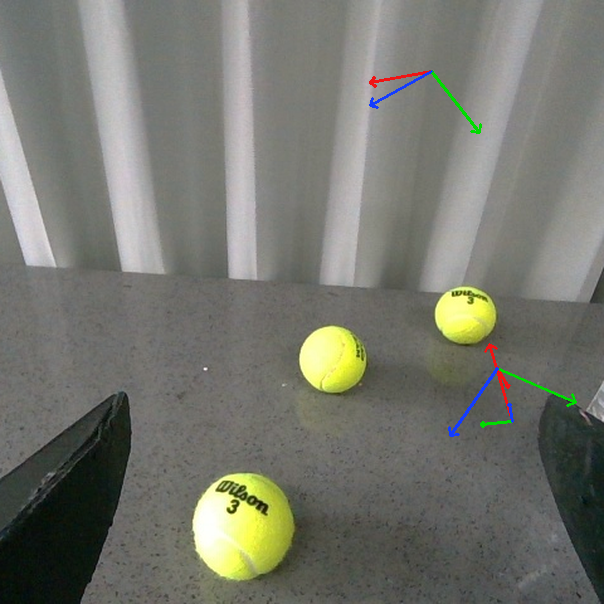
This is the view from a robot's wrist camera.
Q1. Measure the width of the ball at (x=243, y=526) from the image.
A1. I'd put it at 0.068 m.

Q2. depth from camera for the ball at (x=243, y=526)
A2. Roughly 0.314 m from the viewpoint.

